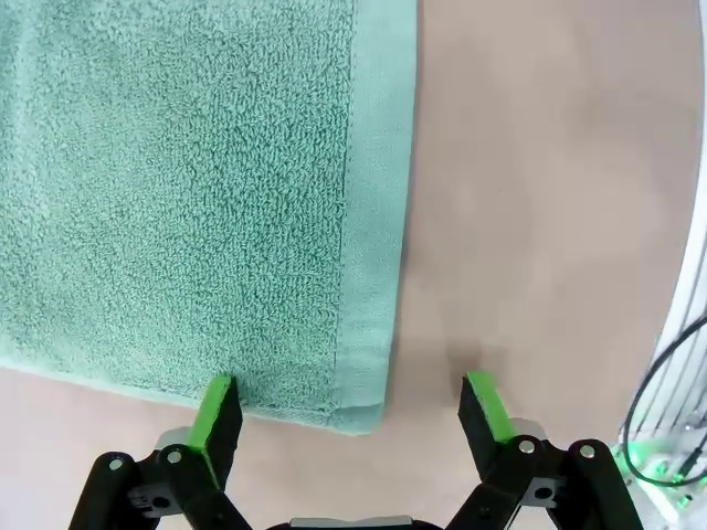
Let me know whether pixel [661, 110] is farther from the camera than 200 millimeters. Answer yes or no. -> No.
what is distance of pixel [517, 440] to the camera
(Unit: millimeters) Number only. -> 97
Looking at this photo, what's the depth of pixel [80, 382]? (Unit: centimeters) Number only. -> 15.6
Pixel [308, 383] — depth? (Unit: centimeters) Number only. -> 14.8
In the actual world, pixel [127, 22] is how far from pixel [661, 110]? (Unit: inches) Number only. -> 7.7
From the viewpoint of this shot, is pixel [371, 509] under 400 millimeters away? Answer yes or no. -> Yes.
